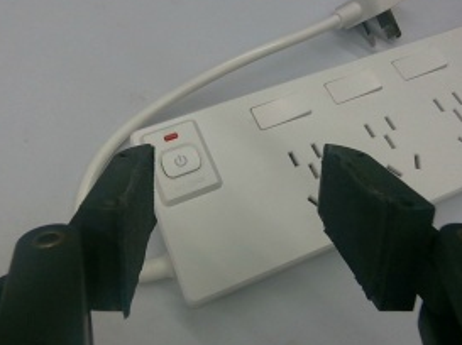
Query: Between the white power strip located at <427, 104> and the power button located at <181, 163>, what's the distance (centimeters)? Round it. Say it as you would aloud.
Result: thirteen centimetres
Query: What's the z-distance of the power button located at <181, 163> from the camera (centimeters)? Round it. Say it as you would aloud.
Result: seventeen centimetres
